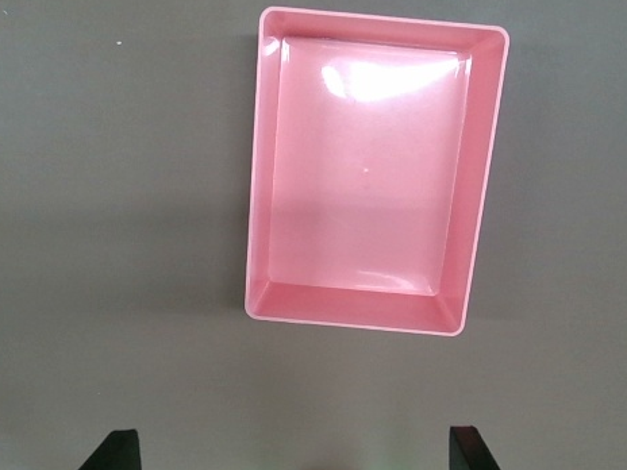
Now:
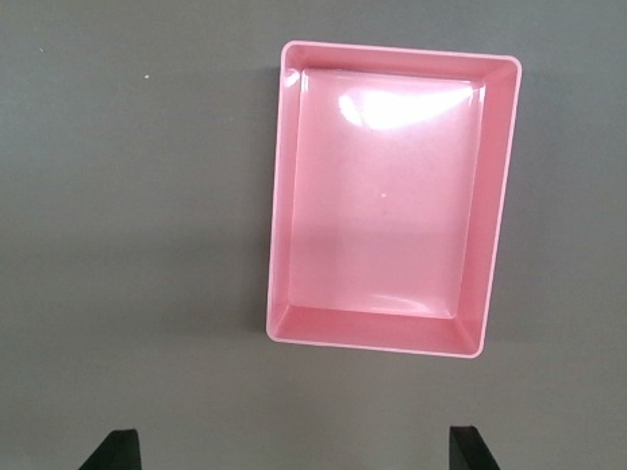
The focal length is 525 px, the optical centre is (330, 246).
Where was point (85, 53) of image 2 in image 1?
[53, 16]
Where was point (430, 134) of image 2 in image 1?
[414, 107]
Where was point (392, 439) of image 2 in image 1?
[373, 415]
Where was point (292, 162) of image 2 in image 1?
[272, 135]
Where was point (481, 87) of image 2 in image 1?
[468, 58]
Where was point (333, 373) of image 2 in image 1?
[313, 350]
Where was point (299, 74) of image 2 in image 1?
[279, 43]
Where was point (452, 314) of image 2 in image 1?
[434, 291]
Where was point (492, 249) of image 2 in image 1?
[475, 226]
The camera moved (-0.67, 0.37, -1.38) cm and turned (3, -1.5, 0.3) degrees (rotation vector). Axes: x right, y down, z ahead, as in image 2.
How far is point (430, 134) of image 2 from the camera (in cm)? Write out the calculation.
Match in image 1: (414, 107)
Lens distortion: small
Without the rotation = (414, 107) rotated by (-3, 1.5, -0.3) degrees = (426, 135)
Shift in x = 426 - 430 = -4 px, too small to triangulate
Depth by eye ~ 62.8 cm
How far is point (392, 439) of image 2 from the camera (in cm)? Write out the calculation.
Match in image 1: (373, 415)
Lens distortion: small
Without the rotation = (373, 415) rotated by (-3, 1.5, -0.3) degrees = (389, 446)
Shift in y = 446 - 439 = 7 px, too small to triangulate
Depth by eye ~ 71.2 cm
